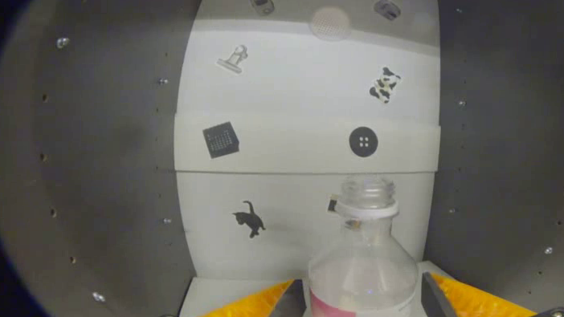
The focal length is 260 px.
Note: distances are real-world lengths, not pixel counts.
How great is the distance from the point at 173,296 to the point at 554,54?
0.497 meters

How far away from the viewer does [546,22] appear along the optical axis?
0.111 meters

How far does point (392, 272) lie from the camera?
0.105m

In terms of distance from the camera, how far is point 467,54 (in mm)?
248

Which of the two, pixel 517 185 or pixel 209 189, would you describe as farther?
pixel 209 189

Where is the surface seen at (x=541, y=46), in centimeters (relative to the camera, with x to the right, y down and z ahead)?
(24.0, -13.0, 12.9)

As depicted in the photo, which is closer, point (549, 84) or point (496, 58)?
point (549, 84)

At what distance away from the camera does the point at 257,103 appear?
1.024 feet

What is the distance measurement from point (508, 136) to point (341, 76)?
0.734 ft

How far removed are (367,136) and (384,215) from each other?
23.1 cm

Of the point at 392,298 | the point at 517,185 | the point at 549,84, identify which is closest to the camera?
the point at 392,298

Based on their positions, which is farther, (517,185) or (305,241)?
(305,241)

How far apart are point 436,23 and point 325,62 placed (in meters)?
0.212

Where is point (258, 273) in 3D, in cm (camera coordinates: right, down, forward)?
(-4.6, 18.6, 34.1)

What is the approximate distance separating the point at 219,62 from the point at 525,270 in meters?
0.452

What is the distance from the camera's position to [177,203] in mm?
318

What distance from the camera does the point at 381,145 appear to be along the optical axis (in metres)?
0.320

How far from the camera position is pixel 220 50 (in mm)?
304

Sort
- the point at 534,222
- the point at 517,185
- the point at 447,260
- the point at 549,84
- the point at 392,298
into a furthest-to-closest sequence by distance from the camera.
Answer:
the point at 447,260, the point at 517,185, the point at 534,222, the point at 549,84, the point at 392,298

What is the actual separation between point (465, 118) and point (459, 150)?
0.167ft

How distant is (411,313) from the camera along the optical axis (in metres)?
0.225

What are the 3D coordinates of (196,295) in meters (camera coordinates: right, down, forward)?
(-0.130, 0.200, 0.285)

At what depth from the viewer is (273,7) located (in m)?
0.300
